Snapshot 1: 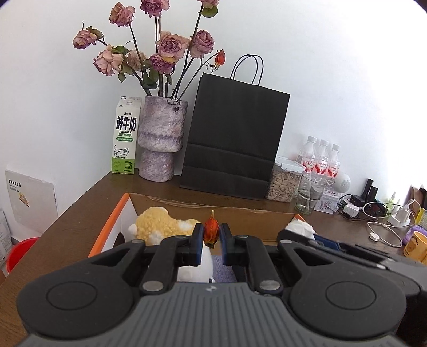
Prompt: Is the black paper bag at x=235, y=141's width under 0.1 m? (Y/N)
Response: N

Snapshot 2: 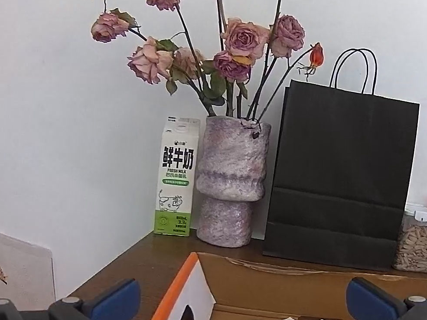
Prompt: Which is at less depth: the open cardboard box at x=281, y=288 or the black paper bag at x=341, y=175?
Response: the open cardboard box

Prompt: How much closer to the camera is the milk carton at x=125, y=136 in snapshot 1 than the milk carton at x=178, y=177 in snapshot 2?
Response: 0.083 m

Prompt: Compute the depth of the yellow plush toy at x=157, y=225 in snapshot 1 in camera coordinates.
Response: approx. 0.236 m

